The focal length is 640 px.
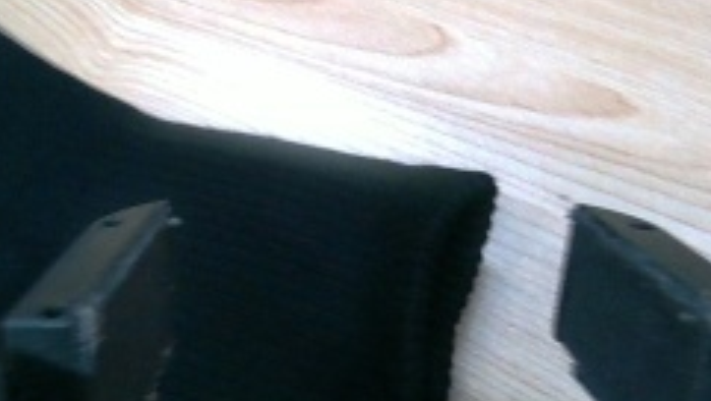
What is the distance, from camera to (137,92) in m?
0.186

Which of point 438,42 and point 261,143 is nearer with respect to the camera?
point 261,143

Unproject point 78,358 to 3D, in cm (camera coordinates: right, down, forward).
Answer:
(-2.9, 1.7, 6.5)

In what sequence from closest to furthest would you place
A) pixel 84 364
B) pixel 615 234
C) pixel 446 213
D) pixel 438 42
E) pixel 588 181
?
pixel 84 364 < pixel 615 234 < pixel 446 213 < pixel 588 181 < pixel 438 42

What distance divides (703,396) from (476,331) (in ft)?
0.244

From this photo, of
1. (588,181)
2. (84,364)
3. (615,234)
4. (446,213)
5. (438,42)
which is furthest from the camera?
(438,42)

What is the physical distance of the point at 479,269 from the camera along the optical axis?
0.493 feet

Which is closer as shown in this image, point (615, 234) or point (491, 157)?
point (615, 234)

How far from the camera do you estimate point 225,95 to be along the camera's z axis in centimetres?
18.2

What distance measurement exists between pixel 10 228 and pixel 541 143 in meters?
0.135

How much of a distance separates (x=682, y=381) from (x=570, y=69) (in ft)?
0.379

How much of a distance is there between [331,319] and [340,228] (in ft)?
0.066

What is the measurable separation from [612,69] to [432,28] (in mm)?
49

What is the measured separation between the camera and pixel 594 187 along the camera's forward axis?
15.8cm

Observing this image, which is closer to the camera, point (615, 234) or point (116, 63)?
point (615, 234)

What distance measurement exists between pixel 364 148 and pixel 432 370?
0.208 feet

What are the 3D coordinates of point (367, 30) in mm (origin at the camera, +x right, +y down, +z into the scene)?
(3, -49, 188)

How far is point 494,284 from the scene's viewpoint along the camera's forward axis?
149 mm

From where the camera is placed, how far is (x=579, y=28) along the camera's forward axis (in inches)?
7.09

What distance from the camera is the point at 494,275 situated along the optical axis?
0.494ft

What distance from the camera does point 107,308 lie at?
0.071 metres

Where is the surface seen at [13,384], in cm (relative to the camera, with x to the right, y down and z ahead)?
(-3.6, 2.0, 6.5)

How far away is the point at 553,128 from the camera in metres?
0.167
